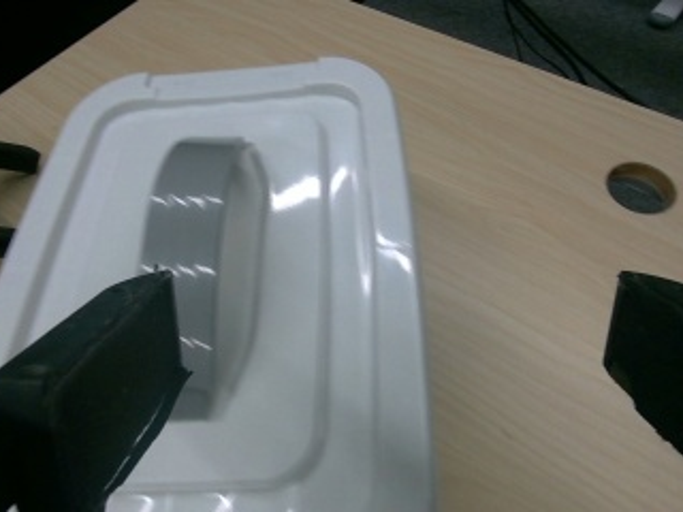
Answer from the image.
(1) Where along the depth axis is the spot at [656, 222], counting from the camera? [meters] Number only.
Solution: 0.324
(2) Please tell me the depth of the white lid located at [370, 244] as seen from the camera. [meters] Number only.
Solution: 0.190
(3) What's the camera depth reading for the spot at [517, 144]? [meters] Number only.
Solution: 0.372
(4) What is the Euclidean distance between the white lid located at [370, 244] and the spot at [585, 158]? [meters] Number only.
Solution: 0.256
